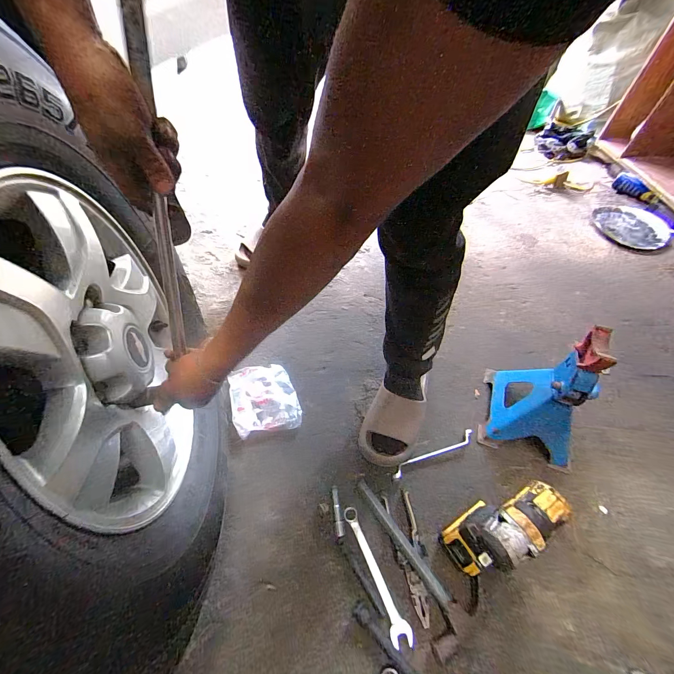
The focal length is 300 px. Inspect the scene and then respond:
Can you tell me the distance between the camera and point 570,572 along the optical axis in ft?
1.818

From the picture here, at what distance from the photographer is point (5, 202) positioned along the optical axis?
0.980 ft

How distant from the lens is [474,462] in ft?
2.139

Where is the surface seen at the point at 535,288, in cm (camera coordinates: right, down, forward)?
(63.3, -15.4, 96.7)

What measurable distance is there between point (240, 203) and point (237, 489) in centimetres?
98.2

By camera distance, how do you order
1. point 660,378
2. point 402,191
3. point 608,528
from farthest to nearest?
point 660,378 > point 608,528 > point 402,191

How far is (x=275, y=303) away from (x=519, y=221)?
1.251m

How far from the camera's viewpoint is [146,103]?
0.907 ft

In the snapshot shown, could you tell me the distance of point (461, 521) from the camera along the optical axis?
54.3 centimetres

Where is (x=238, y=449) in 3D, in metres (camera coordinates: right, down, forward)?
(-0.221, 0.252, 0.680)

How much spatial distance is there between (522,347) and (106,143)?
94.3 cm

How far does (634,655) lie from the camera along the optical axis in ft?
1.616

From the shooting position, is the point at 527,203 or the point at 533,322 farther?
the point at 527,203

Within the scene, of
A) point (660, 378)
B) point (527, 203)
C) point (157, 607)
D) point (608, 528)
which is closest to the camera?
point (157, 607)

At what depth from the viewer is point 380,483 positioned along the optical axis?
0.624m

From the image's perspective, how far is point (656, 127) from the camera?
4.259 feet

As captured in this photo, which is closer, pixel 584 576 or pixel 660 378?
pixel 584 576

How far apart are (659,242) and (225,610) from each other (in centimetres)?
162.1

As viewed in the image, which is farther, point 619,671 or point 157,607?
point 619,671

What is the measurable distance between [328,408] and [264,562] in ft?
1.055

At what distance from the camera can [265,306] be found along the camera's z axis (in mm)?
304

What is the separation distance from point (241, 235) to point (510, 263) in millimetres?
955

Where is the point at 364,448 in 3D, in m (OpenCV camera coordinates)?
(0.061, 0.244, 0.664)
